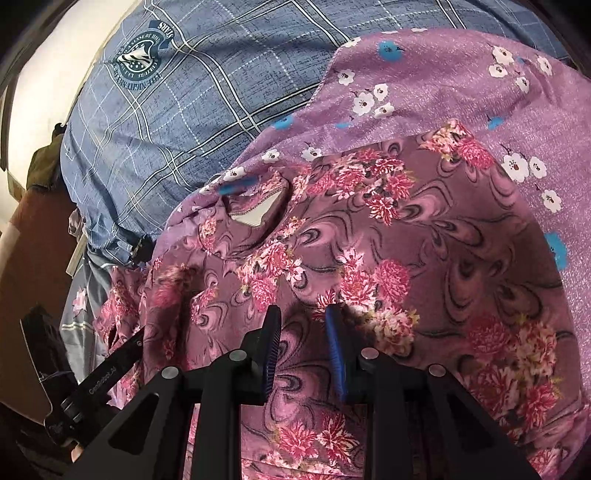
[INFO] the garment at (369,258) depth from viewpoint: 12.7 cm.
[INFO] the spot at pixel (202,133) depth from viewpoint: 25.9 cm.
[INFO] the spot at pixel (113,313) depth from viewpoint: 26.0 cm.
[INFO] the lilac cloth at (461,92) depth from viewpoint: 12.0 cm.
